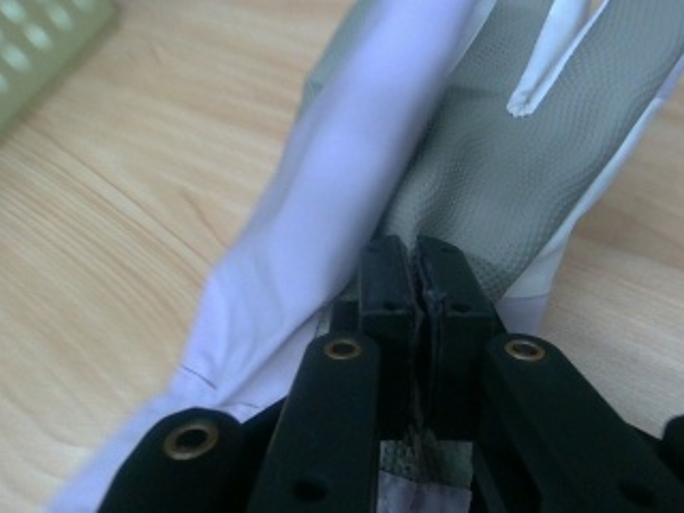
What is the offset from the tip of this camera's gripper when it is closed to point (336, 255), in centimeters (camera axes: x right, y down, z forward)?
(-1.5, -0.9, 0.9)

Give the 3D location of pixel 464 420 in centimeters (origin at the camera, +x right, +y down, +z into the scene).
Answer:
(2.1, 2.8, 7.8)

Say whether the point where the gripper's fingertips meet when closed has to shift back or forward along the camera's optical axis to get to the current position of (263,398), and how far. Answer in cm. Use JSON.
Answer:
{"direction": "forward", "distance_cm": 2.2}

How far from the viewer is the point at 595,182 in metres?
0.12

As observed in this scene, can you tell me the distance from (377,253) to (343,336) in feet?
0.10

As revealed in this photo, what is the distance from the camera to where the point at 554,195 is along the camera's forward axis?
11.4 cm

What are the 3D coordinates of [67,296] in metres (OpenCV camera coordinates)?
(-0.109, 0.016, 0.187)

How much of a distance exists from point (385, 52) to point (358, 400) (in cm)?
9.2

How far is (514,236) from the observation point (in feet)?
0.38

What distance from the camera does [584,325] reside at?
139 mm

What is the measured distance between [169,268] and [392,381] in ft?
0.42

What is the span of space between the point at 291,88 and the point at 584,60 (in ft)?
0.42

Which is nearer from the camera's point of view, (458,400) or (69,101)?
(458,400)

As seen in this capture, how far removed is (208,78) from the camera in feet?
0.73

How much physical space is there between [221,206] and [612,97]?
0.462ft

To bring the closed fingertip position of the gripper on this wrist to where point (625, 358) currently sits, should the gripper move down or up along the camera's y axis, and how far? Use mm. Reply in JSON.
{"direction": "down", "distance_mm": 21}

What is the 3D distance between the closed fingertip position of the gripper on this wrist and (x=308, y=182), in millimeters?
39

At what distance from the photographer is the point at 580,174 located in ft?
0.37

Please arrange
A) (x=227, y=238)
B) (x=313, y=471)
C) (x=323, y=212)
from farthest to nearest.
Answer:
(x=227, y=238) > (x=323, y=212) > (x=313, y=471)

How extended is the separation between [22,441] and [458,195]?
169 mm

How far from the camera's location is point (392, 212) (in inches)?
5.05

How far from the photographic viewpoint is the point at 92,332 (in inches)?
6.97

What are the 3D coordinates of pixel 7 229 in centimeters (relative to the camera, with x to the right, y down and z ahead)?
(-14.7, -1.2, 20.9)

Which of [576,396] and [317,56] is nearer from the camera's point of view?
[576,396]

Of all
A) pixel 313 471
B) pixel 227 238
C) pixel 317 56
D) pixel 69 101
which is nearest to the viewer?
pixel 313 471

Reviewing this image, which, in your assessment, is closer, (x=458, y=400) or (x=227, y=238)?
(x=458, y=400)

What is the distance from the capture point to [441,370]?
7.7cm
